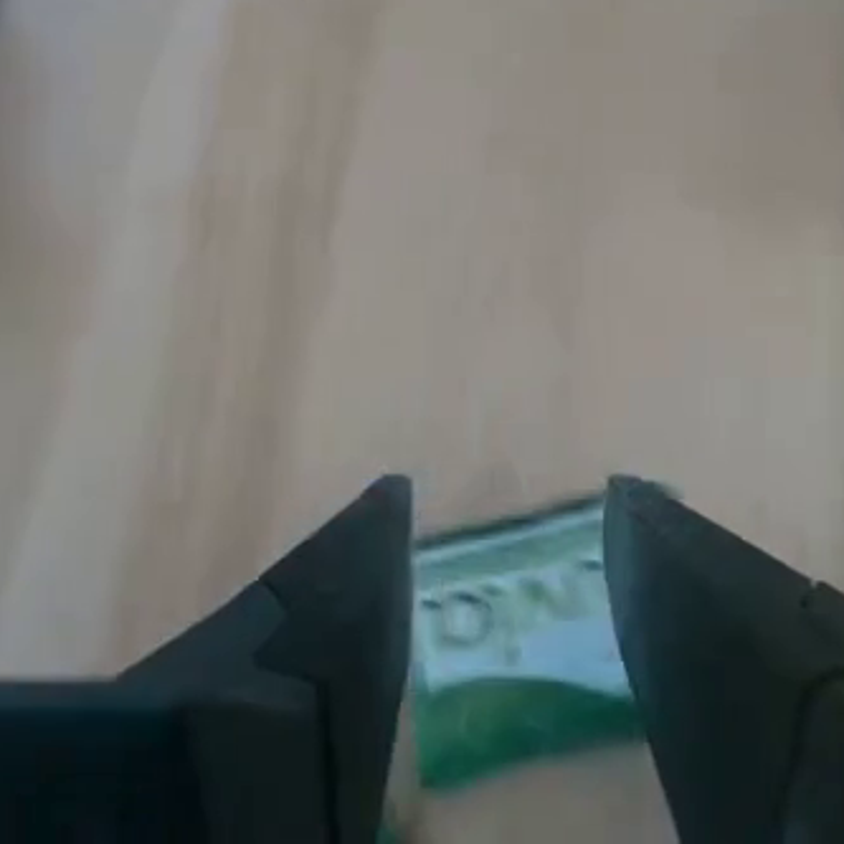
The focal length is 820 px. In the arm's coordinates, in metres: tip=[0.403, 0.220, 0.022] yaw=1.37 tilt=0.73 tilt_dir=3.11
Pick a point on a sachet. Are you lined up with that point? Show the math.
Sachet: pixel (515, 622)
Spot straight below the gripper: (527, 554)
Gap right in the image ~ -0.002 m
Gap up in the image ~ -0.010 m
Image right, in the arm's axes = (cos(yaw), sin(yaw)) = (cos(1.37), sin(1.37)) = (0.199, 0.980)
Image up, in the arm's axes = (-sin(yaw), cos(yaw)) = (-0.980, 0.199)
Move = gap right * image right + gap up * image up = -0.002 * (0.199, 0.980) + (-0.010) * (-0.980, 0.199) = (0.009, -0.004) m
Target = tip + move = (0.403, 0.220) + (0.009, -0.004) = (0.412, 0.216) m
Length of the move = sqrt(0.009**2 + (-0.004)**2) = 0.010 m
Lined up (within 0.02 m)? 0.010 < 0.02, so yes
